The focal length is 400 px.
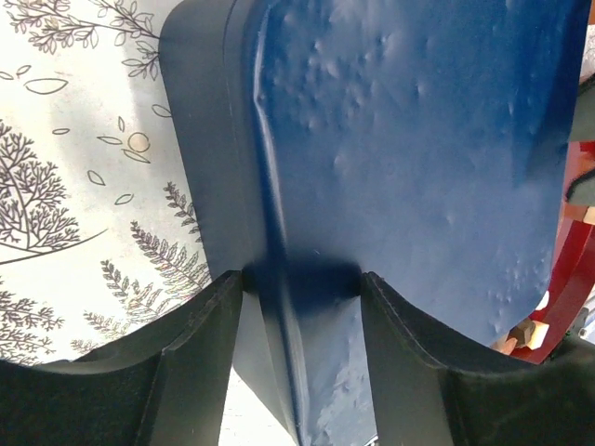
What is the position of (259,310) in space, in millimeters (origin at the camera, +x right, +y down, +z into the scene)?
(-14, 32, 146)

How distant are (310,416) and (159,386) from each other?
10.5 cm

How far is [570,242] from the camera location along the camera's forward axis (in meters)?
0.446

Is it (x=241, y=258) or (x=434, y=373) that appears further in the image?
(x=241, y=258)

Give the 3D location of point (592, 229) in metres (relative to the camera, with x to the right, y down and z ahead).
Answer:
(0.332, 0.007, 0.437)

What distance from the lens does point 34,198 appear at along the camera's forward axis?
0.425ft

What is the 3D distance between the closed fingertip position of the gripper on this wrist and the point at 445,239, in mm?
69

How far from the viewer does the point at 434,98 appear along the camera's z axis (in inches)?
5.77

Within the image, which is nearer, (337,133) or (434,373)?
(434,373)

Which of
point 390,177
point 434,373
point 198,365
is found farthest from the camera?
point 390,177

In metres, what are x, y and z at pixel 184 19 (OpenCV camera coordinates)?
(-0.036, -0.064, 0.126)

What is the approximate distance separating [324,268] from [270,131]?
51 millimetres

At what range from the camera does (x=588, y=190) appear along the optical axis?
0.587 ft

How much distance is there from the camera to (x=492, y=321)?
21.5 centimetres

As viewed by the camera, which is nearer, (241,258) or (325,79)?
(325,79)

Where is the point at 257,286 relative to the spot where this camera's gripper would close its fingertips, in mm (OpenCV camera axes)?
(-15, 2, -9)

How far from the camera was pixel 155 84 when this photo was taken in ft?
0.462

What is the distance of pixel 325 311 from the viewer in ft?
0.469

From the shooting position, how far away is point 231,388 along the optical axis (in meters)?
0.205

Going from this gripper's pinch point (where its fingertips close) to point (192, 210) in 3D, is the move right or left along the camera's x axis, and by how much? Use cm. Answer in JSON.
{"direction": "left", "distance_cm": 4.4}

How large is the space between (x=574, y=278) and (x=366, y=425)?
0.405 metres

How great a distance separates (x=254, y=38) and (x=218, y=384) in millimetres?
93

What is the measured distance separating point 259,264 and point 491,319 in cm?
14.9

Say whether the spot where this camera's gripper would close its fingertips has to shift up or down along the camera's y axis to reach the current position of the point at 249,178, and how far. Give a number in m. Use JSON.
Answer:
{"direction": "up", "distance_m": 0.034}

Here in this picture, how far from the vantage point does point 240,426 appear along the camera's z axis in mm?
216

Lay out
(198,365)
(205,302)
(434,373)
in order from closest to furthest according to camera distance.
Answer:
(434,373) < (198,365) < (205,302)
